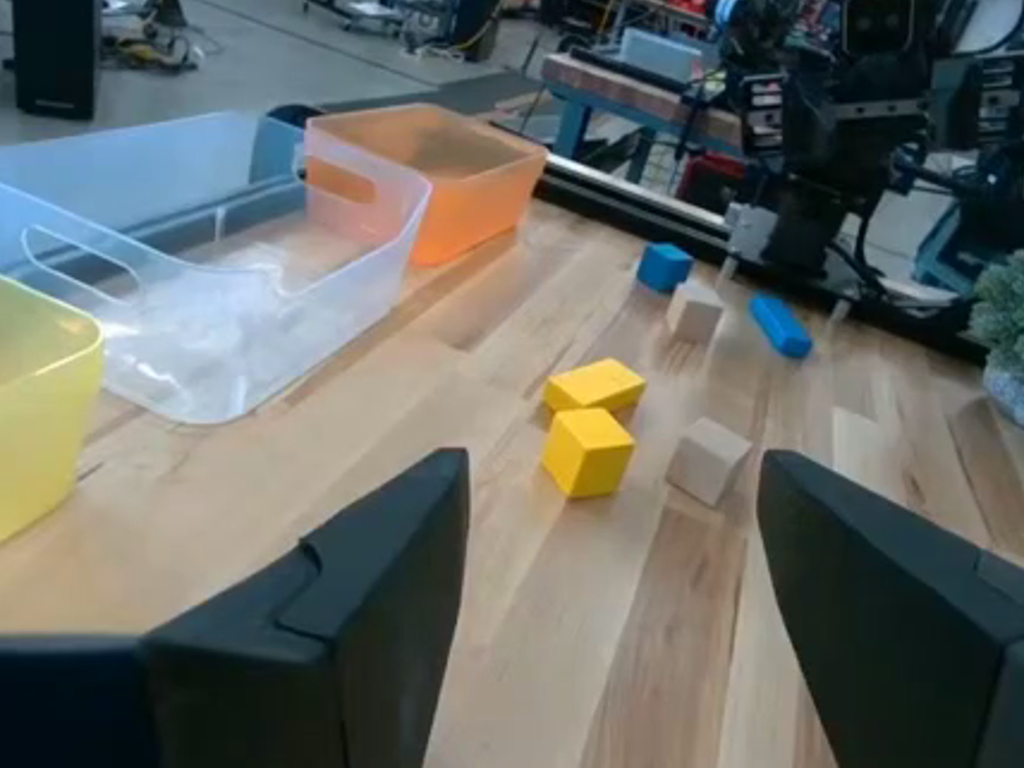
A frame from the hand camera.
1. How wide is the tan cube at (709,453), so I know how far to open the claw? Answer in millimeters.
Probably around 32mm.
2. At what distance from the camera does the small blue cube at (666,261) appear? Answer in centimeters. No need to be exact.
Somewhere near 63cm.
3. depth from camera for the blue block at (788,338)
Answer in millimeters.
Maybe 593mm.
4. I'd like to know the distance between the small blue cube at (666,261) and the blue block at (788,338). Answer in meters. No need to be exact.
The distance is about 0.11m.
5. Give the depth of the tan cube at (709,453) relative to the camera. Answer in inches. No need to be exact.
15in or so.
